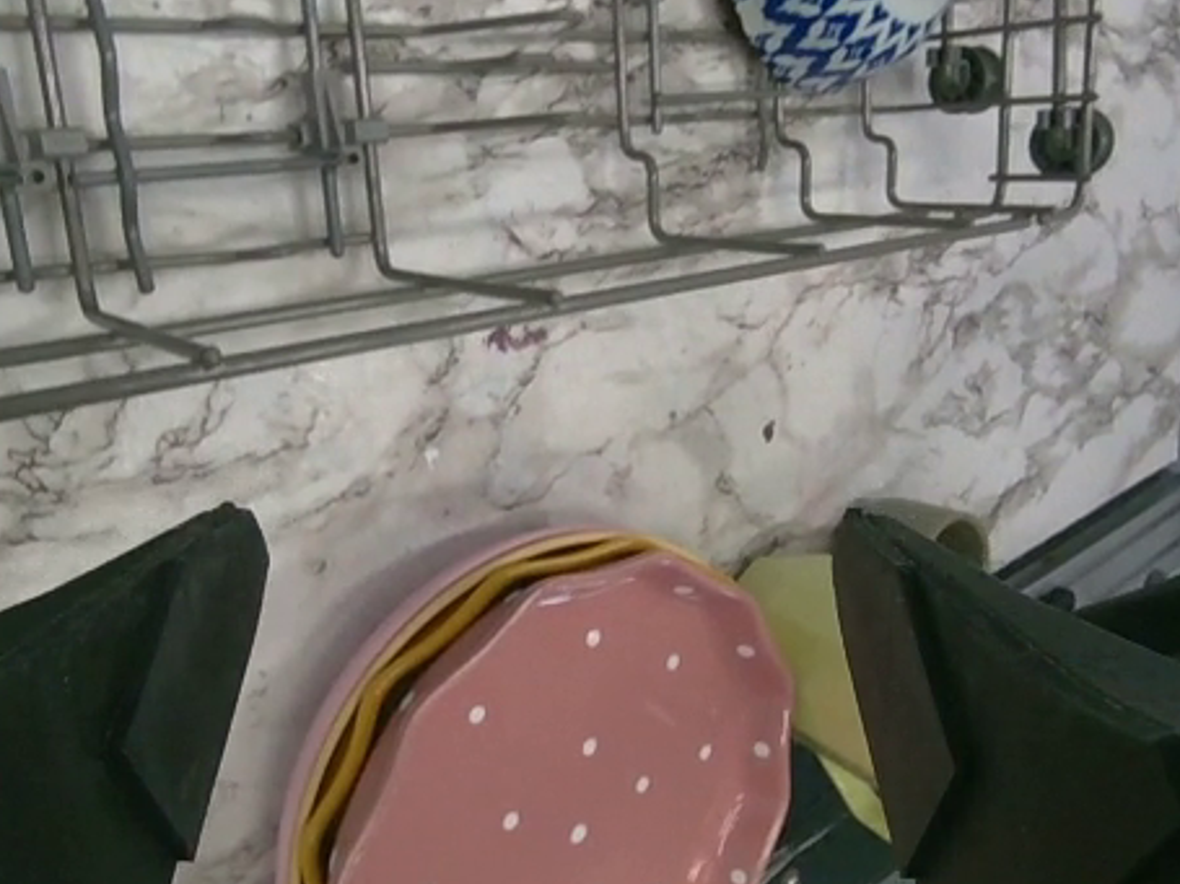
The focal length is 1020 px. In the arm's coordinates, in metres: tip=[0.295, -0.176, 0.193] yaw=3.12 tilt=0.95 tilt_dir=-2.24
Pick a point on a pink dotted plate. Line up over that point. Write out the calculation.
Pink dotted plate: pixel (558, 836)
Where the gripper would land: (160, 392)
Error right in the image ≈ 0.105 m
Error up in the image ≈ -0.158 m
Image right, in the arm's axes = (cos(yaw), sin(yaw)) = (cos(3.12), sin(3.12)) = (-1.000, 0.022)
Image up, in the arm's axes = (-sin(yaw), cos(yaw)) = (-0.022, -1.000)
Move = error right * image right + error up * image up = 0.105 * (-1.000, 0.022) + (-0.158) * (-0.022, -1.000) = (-0.102, 0.160) m
Goal = tip + move = (0.295, -0.176) + (-0.102, 0.160) = (0.193, -0.016) m
Distance to move = sqrt((-0.102)^2 + 0.160^2) = 0.190 m
Lined up already (within 0.02 m)? 0.190 >= 0.02, so no
